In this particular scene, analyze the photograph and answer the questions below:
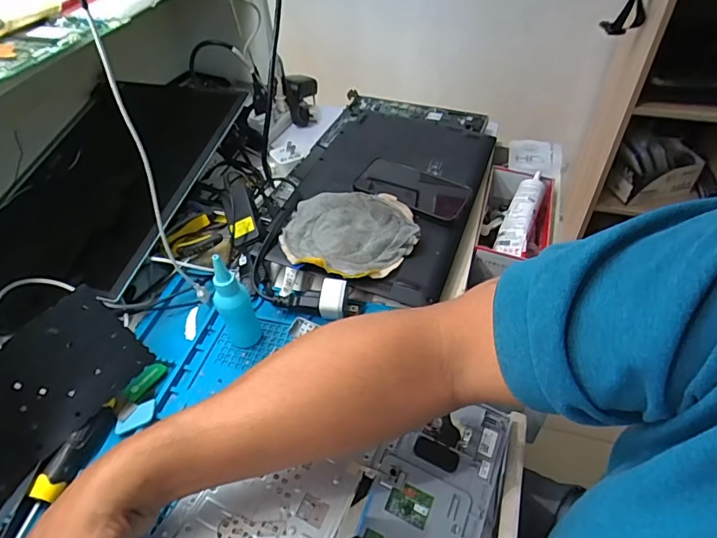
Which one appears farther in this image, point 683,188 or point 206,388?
point 683,188

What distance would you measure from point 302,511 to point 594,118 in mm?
1216

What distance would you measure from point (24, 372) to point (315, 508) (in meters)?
0.282

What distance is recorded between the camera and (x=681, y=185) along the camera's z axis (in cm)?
117.8

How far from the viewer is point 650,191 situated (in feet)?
3.866

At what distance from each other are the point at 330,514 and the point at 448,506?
100 millimetres

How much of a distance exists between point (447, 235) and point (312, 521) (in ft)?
1.175

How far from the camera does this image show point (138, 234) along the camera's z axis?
55.8 centimetres

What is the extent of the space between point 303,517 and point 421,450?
117 mm

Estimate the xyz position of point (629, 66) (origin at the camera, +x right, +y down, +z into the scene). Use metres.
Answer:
(0.622, -0.464, 1.093)

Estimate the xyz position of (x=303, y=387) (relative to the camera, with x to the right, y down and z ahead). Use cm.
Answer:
(-3.8, 8.1, 32.2)

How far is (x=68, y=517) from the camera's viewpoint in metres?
0.290

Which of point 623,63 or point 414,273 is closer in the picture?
point 414,273

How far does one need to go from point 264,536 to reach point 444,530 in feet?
0.478

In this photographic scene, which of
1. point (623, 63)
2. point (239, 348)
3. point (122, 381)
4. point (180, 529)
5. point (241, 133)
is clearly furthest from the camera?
point (623, 63)

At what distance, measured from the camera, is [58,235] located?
0.583 meters

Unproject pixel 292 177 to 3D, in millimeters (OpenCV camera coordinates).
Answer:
(-99, -137, 712)

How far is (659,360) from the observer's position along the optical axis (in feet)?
0.743

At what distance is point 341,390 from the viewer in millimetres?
317

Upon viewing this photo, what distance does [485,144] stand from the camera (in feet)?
2.369

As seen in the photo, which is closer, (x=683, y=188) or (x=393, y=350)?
(x=393, y=350)

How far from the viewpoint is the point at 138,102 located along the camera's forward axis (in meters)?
0.684

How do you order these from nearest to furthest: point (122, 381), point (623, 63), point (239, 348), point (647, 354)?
point (647, 354), point (122, 381), point (239, 348), point (623, 63)
